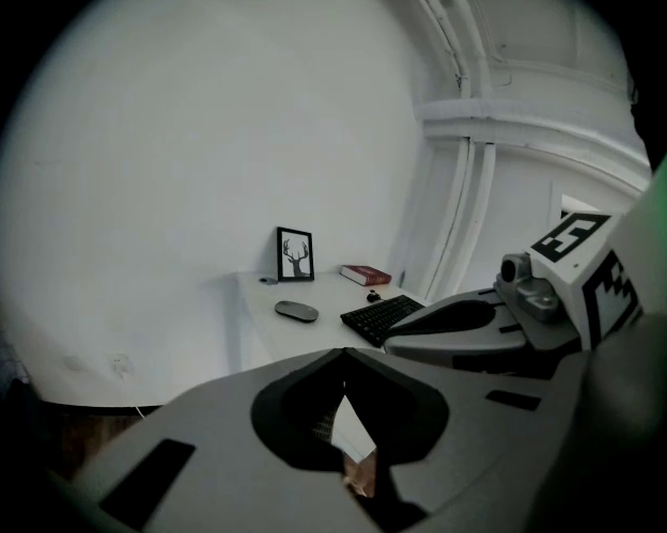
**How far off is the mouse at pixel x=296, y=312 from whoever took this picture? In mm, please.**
Roughly 373 millimetres

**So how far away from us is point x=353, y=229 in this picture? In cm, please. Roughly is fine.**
Roughly 84 centimetres

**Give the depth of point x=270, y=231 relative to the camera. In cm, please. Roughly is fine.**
Roughly 57 centimetres

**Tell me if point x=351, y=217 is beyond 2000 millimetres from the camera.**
No

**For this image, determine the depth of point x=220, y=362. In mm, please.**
Roughly 566 millimetres

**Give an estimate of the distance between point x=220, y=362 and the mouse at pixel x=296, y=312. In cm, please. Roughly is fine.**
Roughly 55 centimetres

